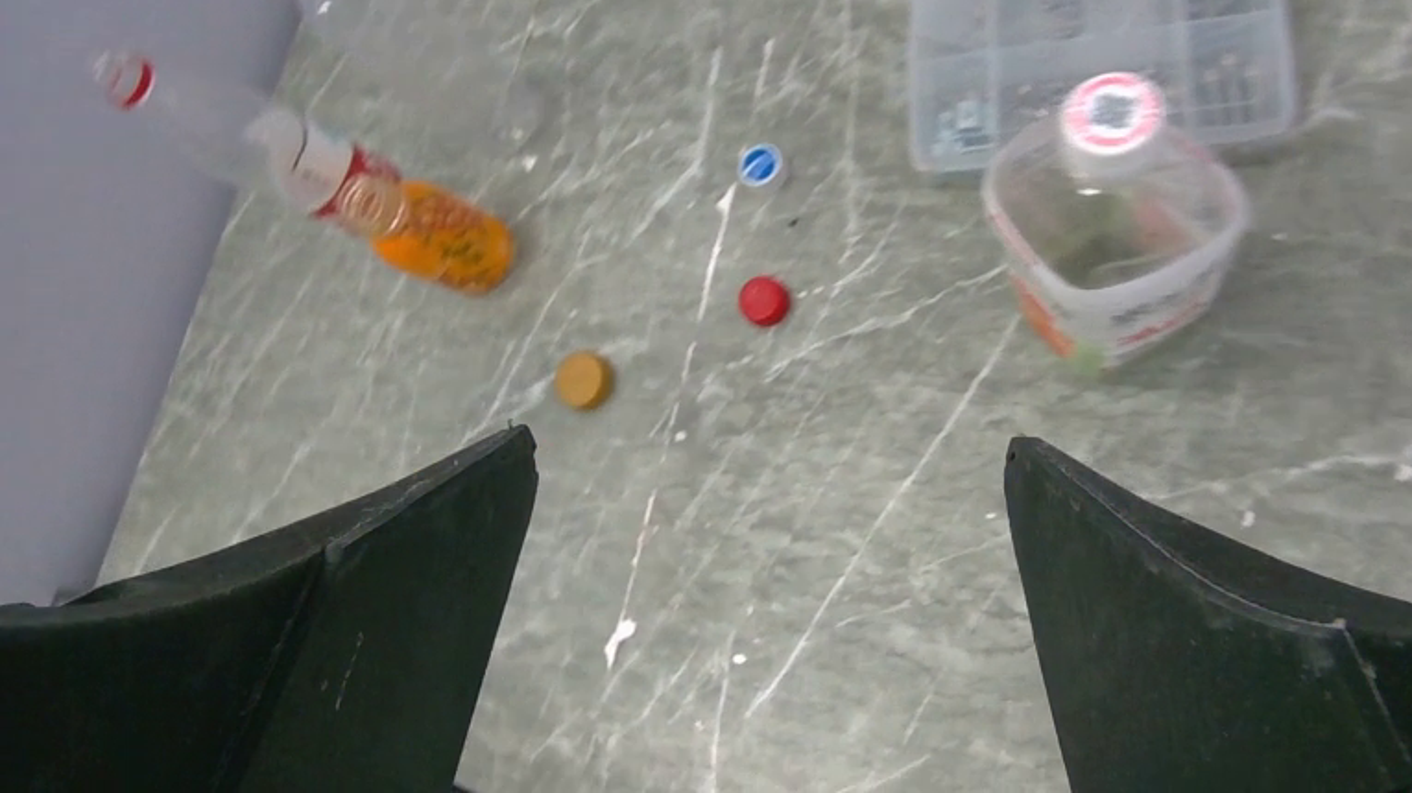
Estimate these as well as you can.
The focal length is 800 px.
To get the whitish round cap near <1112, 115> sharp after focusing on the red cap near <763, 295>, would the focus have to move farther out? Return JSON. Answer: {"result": "no"}
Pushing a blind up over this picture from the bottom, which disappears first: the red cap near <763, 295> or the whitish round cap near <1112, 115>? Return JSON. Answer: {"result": "the red cap"}
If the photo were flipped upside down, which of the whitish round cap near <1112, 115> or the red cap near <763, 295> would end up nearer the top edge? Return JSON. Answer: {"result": "the red cap"}
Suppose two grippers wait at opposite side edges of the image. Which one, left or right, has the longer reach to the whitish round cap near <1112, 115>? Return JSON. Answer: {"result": "left"}
